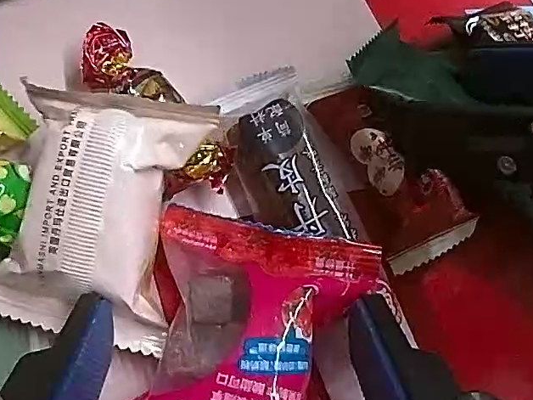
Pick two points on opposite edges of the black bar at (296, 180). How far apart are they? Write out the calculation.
Actual span ≈ 2.3 cm
Endpoints: (249, 203), (326, 166)
Span in pixels = √((326 - 249)² + (203 - 166)²) = 85 px
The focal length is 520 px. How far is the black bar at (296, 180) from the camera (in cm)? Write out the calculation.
Distance from the camera = focal length × actual span / span in pixels = 520 × 2.3 / 85 = 14.1 cm
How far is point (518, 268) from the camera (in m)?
0.151
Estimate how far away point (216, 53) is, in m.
0.172
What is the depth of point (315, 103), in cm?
15.9
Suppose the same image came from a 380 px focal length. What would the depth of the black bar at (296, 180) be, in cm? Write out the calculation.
Distance from the camera = focal length × actual span / span in pixels = 380 × 2.3 / 85 = 10.3 cm
